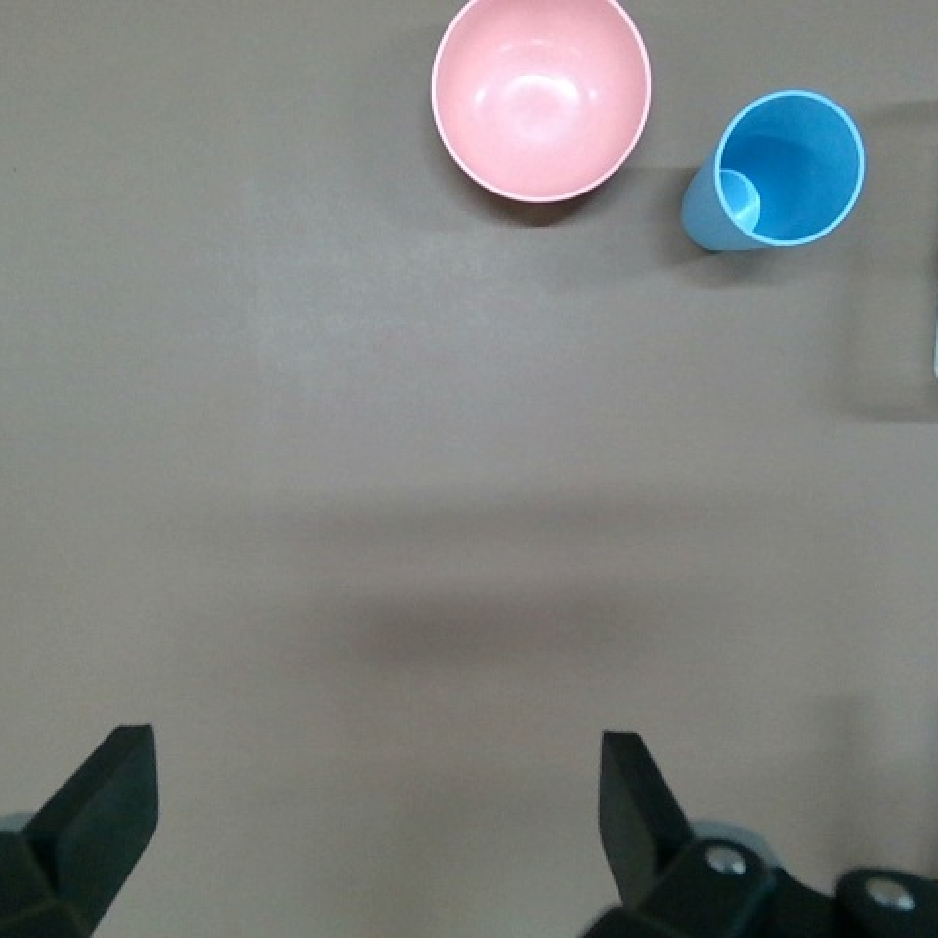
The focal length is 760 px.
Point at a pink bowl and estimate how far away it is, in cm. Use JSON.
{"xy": [540, 86], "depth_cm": 50.0}
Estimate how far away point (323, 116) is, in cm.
51.7
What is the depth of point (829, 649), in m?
0.556
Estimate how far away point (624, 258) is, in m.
0.525
